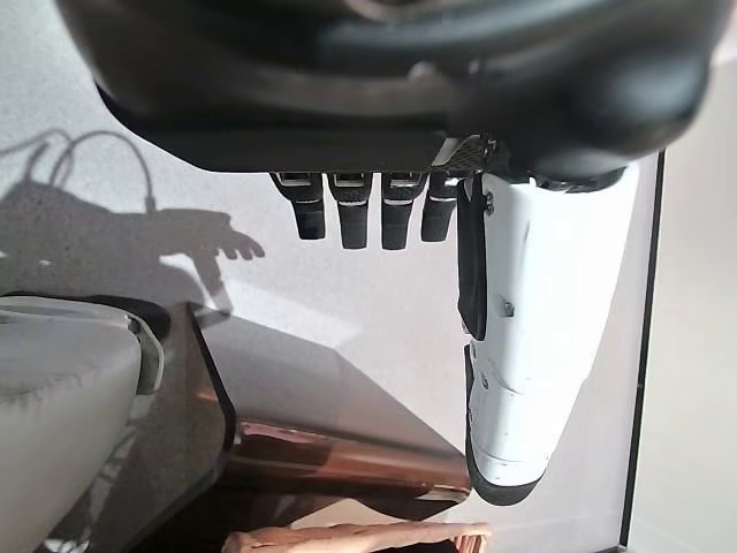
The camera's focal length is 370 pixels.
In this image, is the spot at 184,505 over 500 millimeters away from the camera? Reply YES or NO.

NO

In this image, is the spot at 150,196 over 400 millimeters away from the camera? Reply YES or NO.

YES

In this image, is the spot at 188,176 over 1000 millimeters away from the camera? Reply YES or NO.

NO

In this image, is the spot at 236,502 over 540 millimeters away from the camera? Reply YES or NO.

NO

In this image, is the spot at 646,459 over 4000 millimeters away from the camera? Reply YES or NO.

NO

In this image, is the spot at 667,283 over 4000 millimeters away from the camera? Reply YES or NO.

NO

